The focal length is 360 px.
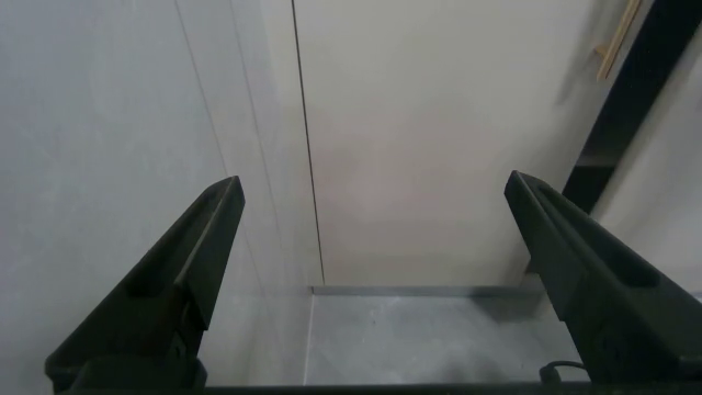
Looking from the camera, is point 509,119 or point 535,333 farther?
point 535,333

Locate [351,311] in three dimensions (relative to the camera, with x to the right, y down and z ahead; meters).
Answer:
(0.000, 0.246, 0.799)

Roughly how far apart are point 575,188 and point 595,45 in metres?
0.23

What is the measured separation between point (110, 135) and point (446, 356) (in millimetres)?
738

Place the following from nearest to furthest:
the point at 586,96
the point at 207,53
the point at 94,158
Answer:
the point at 94,158 → the point at 207,53 → the point at 586,96

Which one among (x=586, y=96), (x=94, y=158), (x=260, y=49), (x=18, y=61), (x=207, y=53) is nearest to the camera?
(x=18, y=61)

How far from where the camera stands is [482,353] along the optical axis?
0.73 m

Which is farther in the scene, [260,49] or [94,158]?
[260,49]

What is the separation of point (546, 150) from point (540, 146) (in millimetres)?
14

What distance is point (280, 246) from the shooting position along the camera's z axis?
1.523ft

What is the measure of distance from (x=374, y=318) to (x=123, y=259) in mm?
688

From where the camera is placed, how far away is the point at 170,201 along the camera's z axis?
19.9 centimetres

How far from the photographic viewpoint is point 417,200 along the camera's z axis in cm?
56.3

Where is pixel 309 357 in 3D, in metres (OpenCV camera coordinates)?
(-0.085, 0.321, 0.732)

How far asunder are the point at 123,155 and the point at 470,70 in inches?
15.30

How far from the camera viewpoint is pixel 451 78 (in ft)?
1.42

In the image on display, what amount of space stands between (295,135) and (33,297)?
377 mm

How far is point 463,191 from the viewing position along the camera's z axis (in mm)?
554

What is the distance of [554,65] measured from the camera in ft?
1.40

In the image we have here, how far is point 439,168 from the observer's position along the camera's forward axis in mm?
524

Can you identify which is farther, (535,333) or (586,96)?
(535,333)

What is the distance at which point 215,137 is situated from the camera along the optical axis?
0.26 meters

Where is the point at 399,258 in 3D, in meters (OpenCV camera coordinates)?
(0.089, 0.105, 0.656)
